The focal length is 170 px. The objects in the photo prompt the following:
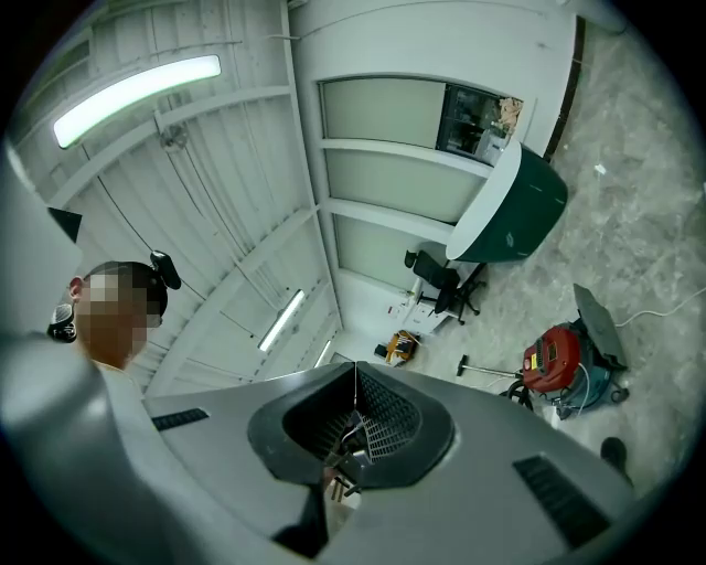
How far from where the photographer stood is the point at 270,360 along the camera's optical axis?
2.961 meters

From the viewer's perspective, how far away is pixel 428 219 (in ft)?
6.984

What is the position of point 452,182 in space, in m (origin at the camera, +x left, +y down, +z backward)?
(-1.177, -1.185, -1.615)

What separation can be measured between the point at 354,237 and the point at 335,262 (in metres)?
0.848

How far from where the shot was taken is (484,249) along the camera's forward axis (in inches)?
47.76

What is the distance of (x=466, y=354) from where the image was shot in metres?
1.664

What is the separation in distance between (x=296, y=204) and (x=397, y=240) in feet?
5.628

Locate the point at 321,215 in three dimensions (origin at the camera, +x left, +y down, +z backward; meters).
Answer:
(0.539, -1.185, -2.777)

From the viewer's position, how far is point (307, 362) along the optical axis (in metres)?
4.741

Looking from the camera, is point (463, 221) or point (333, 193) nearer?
point (463, 221)

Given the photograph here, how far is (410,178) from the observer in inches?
71.88

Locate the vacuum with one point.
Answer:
[556, 359]

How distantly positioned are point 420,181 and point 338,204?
1257 millimetres

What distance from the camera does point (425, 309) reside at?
2621mm

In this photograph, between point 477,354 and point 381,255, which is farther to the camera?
point 381,255

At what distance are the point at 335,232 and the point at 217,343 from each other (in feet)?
8.794

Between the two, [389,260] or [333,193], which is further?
[389,260]

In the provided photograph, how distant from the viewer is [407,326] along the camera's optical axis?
10.900 ft
